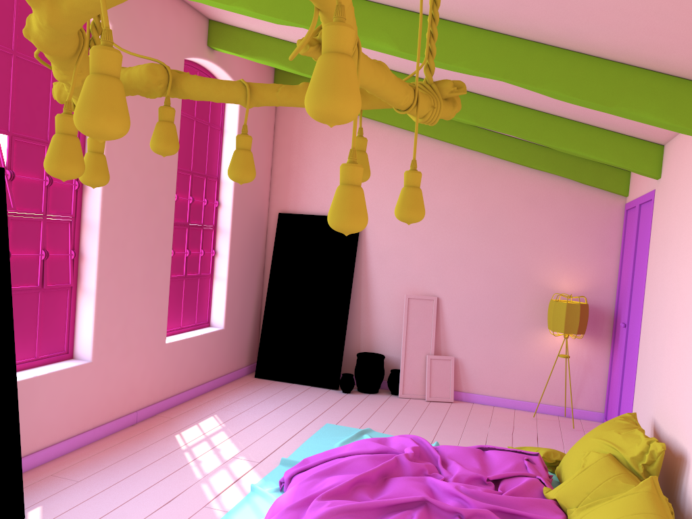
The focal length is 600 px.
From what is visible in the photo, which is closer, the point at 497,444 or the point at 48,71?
the point at 48,71

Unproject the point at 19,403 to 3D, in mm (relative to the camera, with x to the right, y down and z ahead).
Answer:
(-2390, 1007, 4393)

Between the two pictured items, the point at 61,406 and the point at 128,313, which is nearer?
the point at 61,406

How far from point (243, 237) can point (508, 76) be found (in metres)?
4.57

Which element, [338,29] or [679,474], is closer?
[338,29]

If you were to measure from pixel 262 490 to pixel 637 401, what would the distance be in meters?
3.32

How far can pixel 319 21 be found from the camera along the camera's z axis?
4095 mm

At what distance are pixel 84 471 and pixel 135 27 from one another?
12.2ft

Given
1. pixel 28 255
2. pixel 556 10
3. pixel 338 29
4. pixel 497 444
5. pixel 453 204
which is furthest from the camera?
pixel 453 204

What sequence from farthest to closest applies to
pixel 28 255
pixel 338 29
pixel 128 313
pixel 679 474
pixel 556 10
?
pixel 128 313 → pixel 28 255 → pixel 679 474 → pixel 556 10 → pixel 338 29

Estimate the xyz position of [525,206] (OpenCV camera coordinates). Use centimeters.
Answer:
(217, -73, 726)

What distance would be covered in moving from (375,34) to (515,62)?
3.09 feet

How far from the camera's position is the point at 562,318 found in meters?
6.69

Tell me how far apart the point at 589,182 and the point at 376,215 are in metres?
2.59

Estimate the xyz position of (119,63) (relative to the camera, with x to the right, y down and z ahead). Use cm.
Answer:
(-43, -39, 114)

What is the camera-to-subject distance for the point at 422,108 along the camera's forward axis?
2.03 meters

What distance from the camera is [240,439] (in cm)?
552

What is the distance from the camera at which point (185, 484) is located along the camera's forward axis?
447 centimetres

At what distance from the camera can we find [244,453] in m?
5.19

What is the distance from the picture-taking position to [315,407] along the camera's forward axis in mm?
6725

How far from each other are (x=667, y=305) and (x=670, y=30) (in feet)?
7.55

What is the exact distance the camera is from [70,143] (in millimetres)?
1585

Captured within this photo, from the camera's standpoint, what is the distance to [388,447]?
173 inches
